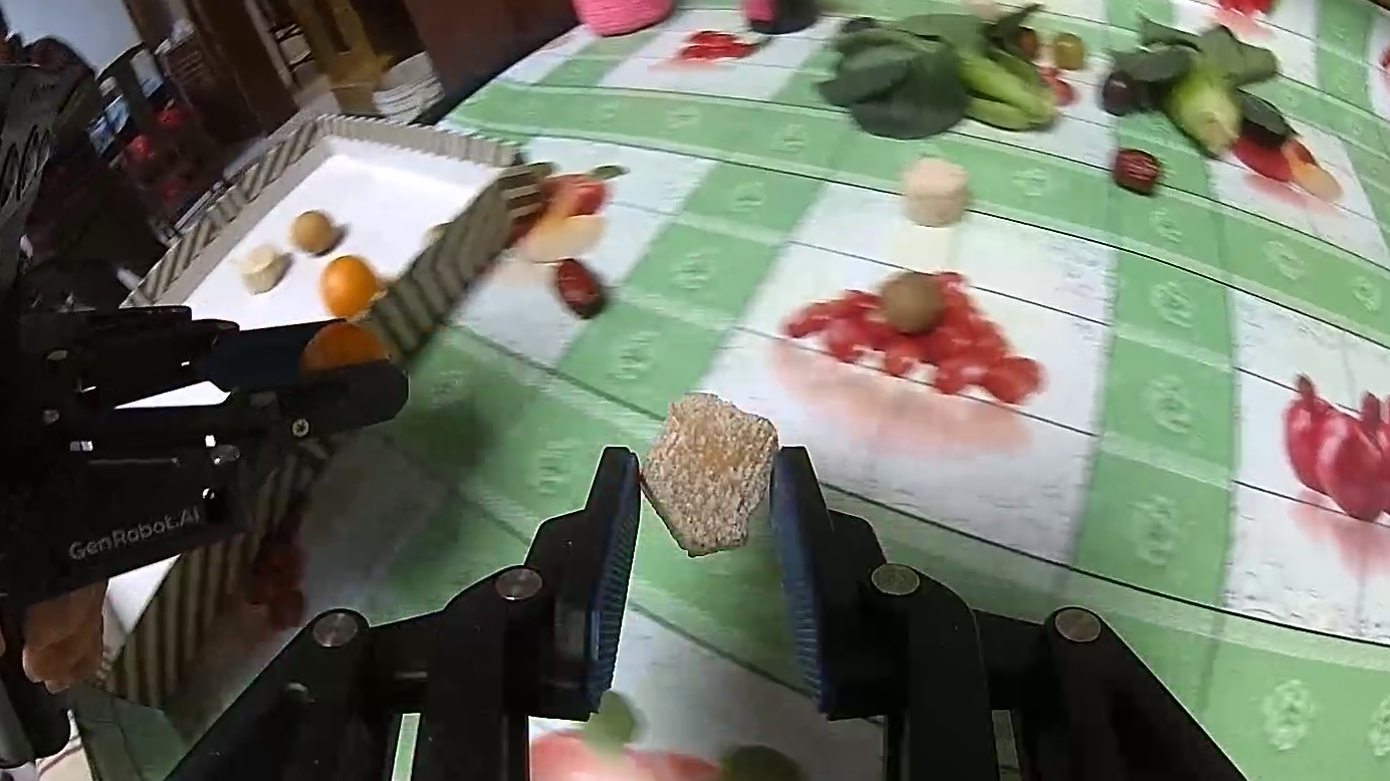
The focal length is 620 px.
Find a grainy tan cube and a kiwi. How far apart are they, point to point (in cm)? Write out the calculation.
Grainy tan cube: pixel (710, 485), depth ≈ 11.4 cm
Kiwi: pixel (913, 301), depth ≈ 20.0 cm
Gap in the image plane ≈ 7.8 cm
Depth gap = 20.0 − 11.4 = 8.6 cm
Straight-line distance = √(gap in the image plane² + depth gap²) = √(7.8² + 8.6²) = 11.6 cm
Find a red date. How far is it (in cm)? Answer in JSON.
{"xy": [582, 286], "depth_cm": 24.5}
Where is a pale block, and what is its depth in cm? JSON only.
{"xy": [936, 191], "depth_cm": 23.4}
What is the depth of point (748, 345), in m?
0.225
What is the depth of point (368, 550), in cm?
18.9
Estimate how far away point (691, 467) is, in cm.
11.4
